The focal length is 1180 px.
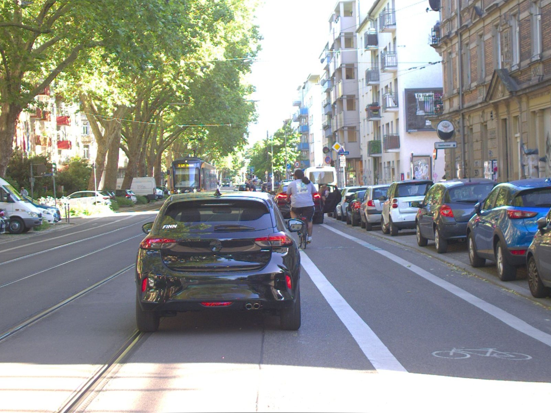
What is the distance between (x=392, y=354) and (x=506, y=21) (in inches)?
1513

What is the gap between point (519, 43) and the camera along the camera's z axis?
45.4 metres

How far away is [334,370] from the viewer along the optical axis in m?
9.94

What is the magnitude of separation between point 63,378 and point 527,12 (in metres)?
37.3

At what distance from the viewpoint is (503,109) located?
47639mm

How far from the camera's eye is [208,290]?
11.3 metres

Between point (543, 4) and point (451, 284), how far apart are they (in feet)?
83.1

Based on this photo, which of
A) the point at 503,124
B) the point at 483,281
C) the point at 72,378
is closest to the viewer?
the point at 72,378

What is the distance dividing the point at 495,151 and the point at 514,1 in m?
8.04

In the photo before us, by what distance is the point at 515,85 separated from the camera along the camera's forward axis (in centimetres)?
4532

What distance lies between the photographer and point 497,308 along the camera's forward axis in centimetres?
1511

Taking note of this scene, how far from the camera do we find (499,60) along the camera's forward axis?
49100 millimetres

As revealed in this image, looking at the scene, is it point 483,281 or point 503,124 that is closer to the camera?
point 483,281

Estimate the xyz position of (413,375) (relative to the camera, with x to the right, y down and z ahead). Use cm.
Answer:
(112, 137, 966)

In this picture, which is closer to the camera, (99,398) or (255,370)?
(99,398)

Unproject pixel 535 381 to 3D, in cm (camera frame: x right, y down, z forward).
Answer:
(208, 139, 950)

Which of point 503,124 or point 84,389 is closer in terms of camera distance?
point 84,389

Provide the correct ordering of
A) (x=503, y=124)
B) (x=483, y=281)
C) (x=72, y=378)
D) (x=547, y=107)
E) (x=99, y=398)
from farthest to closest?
(x=503, y=124) > (x=547, y=107) > (x=483, y=281) > (x=72, y=378) > (x=99, y=398)

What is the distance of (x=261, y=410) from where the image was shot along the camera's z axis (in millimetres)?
8056

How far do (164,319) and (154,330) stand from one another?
20 cm

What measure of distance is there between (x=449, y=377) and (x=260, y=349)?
2055 millimetres

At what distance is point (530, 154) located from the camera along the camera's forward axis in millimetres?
45471

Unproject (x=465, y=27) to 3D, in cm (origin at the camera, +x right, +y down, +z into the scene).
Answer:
(890, -832, 5536)
